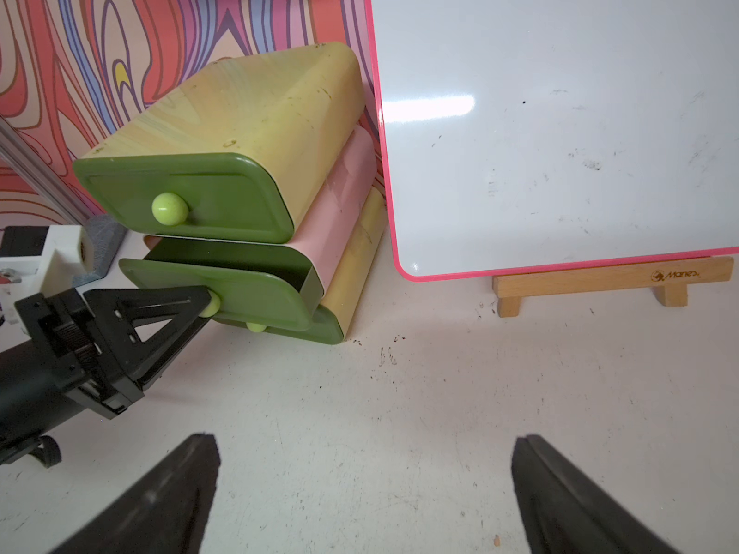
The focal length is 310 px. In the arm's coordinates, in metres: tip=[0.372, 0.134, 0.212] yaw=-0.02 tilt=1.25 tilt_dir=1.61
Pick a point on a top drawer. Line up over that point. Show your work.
Top drawer: pixel (229, 201)
Spot straight below the gripper: (416, 545)
Error right in the picture: about -0.110 m
Error up in the picture: about 0.170 m
Picture right, in the arm's axes = (cos(yaw), sin(yaw)) = (cos(-0.02), sin(-0.02)) = (1.000, -0.020)
Picture up, in the arm's axes = (-sin(yaw), cos(yaw)) = (0.020, 1.000)
Move = error right * picture right + error up * picture up = -0.110 * (1.000, -0.020) + 0.170 * (0.020, 1.000) = (-0.107, 0.172) m
Goal = tip + move = (0.372, 0.134) + (-0.107, 0.172) = (0.265, 0.306) m
Distance to move = sqrt((-0.107)^2 + 0.172^2) = 0.203 m
Lined up before the move (within 0.02 m)? 0.203 >= 0.02, so no
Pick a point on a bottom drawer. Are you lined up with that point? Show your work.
Bottom drawer: pixel (320, 331)
Spot straight below the gripper: (416, 545)
Error right in the picture: about -0.087 m
Error up in the picture: about 0.170 m
Picture right, in the arm's axes = (cos(yaw), sin(yaw)) = (cos(-0.02), sin(-0.02)) = (1.000, -0.020)
Picture up, in the arm's axes = (-sin(yaw), cos(yaw)) = (0.020, 1.000)
Move = error right * picture right + error up * picture up = -0.087 * (1.000, -0.020) + 0.170 * (0.020, 1.000) = (-0.084, 0.172) m
Goal = tip + move = (0.372, 0.134) + (-0.084, 0.172) = (0.288, 0.306) m
Distance to move = sqrt((-0.084)^2 + 0.172^2) = 0.191 m
Lined up (within 0.02 m)? 0.191 >= 0.02, so no
